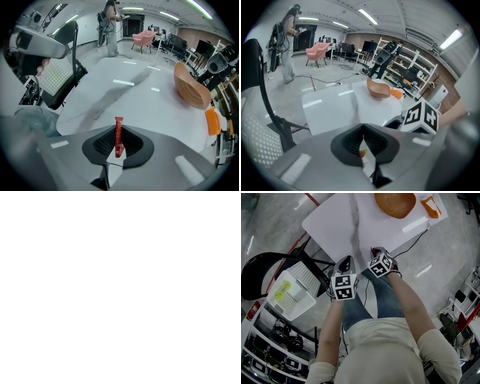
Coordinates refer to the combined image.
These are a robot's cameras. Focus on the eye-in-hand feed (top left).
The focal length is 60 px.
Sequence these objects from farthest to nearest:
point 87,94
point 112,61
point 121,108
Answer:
point 112,61, point 87,94, point 121,108

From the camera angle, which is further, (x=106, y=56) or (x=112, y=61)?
(x=106, y=56)

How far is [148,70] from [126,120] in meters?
0.280

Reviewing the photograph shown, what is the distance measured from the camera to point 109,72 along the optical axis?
10.17 inches

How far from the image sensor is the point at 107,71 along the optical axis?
262 millimetres

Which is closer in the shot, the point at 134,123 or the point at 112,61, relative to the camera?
the point at 134,123

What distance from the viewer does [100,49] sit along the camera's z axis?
6.476 feet

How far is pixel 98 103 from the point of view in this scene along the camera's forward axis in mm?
175

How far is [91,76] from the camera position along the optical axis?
24.7 centimetres

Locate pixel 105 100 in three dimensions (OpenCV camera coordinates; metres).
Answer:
(-0.044, 0.011, 0.180)

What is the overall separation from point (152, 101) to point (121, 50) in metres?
2.381

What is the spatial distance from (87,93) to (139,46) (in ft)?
11.035

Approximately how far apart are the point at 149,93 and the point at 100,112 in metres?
0.180

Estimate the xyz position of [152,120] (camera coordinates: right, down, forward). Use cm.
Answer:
(9.7, 6.9, 14.3)

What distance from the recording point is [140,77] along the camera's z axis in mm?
237

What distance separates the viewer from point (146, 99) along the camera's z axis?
0.589 feet

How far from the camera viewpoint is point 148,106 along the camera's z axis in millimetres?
166
